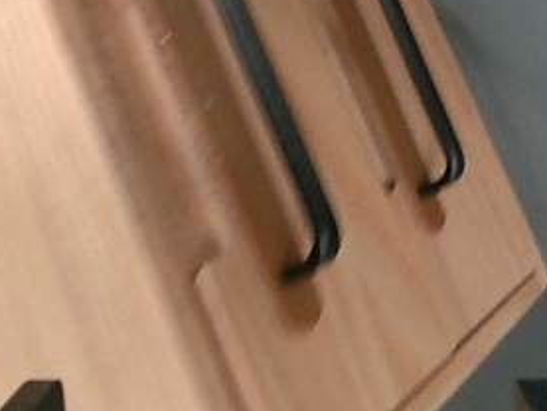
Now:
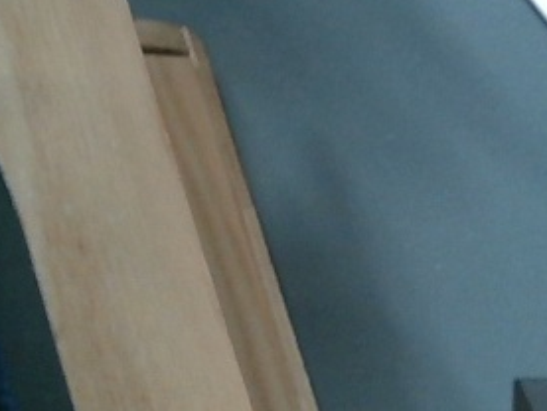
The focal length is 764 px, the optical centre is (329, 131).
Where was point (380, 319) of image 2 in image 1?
[527, 44]
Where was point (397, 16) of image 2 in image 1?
out of view
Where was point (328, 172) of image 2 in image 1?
out of view
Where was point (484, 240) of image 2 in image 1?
out of view
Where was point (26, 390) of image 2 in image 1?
on the gripper
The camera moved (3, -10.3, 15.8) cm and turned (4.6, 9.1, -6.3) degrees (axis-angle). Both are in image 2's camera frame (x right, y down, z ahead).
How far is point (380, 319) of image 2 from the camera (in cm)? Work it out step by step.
Same point in image 1: (527, 44)
Lens distortion: small
Without the rotation = (527, 44) rotated by (-4.6, -9.1, 6.3) degrees = (406, 122)
Shift in y = 122 − 319 = -197 px
Pixels from centre = 122 − 131 = -9 px
Depth = (focal length × move down − pixels from centre × move ahead) ÷ shift = (764 × (-10.3) − (-9) × 15.8) ÷ (-197) = (-7869.2 − (-142.2)) ÷ (-197) = -7727 ÷ (-197) = 39.2 cm
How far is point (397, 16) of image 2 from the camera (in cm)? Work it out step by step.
Same point in image 1: out of view, so can't triangulate
Estimated depth ≈ 37.8 cm
